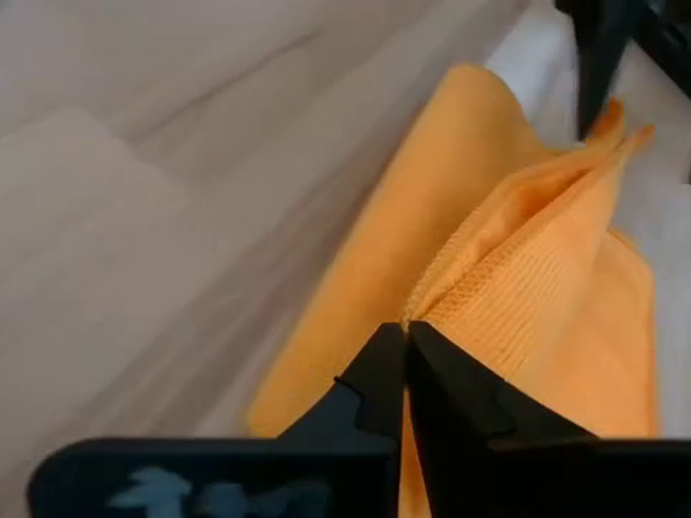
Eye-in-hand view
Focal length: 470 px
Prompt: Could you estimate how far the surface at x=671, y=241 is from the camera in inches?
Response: 11.8 in.

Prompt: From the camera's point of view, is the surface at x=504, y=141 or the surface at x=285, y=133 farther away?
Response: The surface at x=504, y=141.

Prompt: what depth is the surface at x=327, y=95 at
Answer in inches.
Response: 8.0 in.

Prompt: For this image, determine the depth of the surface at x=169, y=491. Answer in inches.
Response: 1.4 in.

